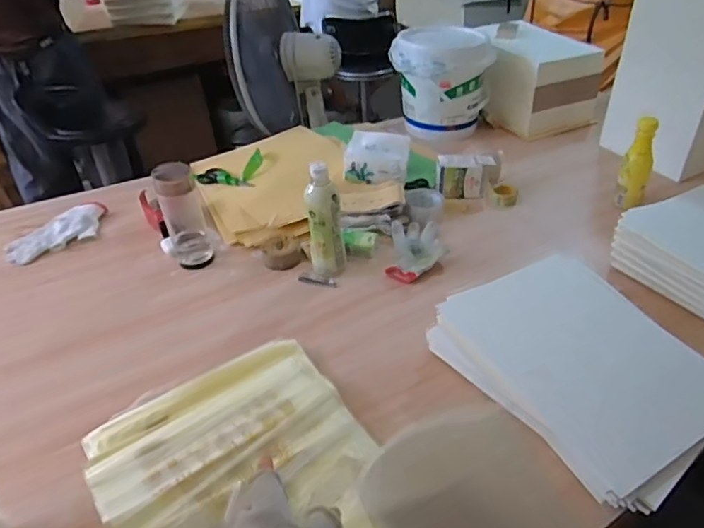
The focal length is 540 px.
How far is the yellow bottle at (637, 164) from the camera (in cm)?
122.1
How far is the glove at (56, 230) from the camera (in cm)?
109.6
